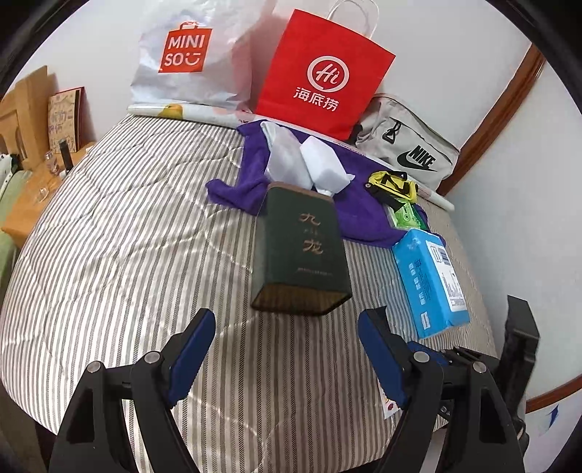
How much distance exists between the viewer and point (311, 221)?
21.0cm

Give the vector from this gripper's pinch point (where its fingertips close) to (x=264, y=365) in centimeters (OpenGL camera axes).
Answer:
(-2.1, -6.8, -5.3)

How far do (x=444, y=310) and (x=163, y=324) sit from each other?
1.035 feet

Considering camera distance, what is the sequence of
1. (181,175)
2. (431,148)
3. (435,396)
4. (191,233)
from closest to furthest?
1. (435,396)
2. (191,233)
3. (181,175)
4. (431,148)

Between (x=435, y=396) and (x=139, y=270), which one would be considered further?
(x=139, y=270)

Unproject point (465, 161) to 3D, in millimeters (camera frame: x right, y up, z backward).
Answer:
(656, 337, -579)

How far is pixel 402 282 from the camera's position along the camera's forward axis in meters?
0.311

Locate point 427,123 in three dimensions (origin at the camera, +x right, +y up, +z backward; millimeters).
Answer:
(363, 336, -423)

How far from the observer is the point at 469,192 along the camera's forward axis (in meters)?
0.592

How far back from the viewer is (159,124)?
0.314 metres

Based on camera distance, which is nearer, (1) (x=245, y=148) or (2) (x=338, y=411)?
(2) (x=338, y=411)

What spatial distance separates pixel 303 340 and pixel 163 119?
0.447 meters

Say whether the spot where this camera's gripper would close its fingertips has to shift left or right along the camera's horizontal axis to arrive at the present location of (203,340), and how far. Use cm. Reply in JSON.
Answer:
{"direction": "left", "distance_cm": 3.9}

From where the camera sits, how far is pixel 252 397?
16.3cm

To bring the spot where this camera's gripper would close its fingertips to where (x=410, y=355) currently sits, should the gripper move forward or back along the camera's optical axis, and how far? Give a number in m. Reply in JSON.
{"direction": "back", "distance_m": 0.058}

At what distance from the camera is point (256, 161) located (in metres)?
0.284

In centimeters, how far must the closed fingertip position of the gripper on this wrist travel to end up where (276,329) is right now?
8.6

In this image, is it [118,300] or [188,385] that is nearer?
[188,385]

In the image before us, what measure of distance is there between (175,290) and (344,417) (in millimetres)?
209

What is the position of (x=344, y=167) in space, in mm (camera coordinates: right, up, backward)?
(115, 174, -421)

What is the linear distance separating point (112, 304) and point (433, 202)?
0.735 meters

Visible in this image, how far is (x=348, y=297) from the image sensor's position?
18.9 cm

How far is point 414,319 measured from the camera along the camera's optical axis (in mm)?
272

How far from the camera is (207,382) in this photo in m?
0.158

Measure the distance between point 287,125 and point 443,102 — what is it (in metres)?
0.538

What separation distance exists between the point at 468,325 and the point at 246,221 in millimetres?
463

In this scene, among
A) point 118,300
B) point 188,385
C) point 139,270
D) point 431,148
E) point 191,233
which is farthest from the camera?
point 431,148
